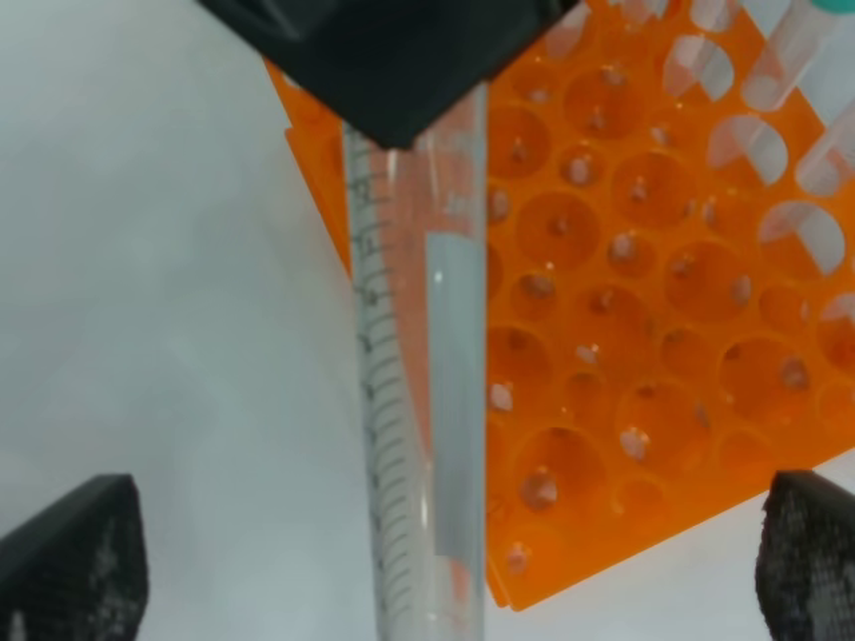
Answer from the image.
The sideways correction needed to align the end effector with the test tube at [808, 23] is 11.5 cm right.
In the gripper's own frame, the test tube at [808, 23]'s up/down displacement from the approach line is 6.5 cm up.
